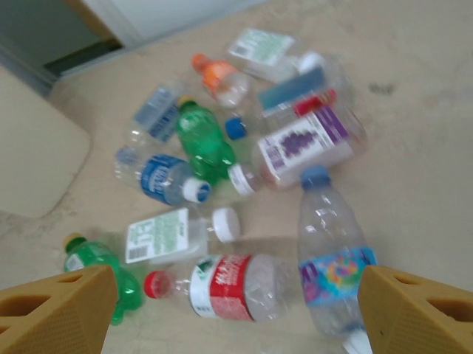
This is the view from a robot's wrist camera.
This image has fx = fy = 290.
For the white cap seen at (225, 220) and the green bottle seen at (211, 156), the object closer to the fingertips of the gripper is the white cap.
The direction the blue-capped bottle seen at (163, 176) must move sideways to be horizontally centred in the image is right.
